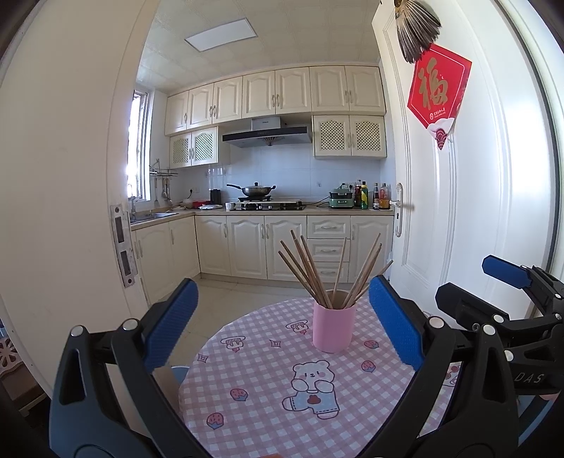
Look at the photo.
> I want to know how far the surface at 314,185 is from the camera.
Roughly 244.6 cm from the viewpoint.
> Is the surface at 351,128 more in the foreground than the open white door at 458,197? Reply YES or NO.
NO
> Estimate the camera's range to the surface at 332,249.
Roughly 196.1 cm.
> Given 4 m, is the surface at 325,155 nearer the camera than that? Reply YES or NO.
YES
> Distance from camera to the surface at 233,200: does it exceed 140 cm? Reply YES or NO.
YES
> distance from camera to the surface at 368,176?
Approximately 228.2 cm.
